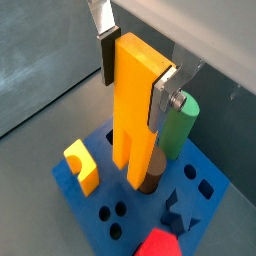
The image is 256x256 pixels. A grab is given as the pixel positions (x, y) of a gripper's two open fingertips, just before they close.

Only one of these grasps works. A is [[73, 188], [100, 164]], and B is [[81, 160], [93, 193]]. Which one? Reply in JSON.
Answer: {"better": "A", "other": "finger_hits_object"}

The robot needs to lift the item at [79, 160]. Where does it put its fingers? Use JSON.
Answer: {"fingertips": [[62, 172], [104, 170]]}

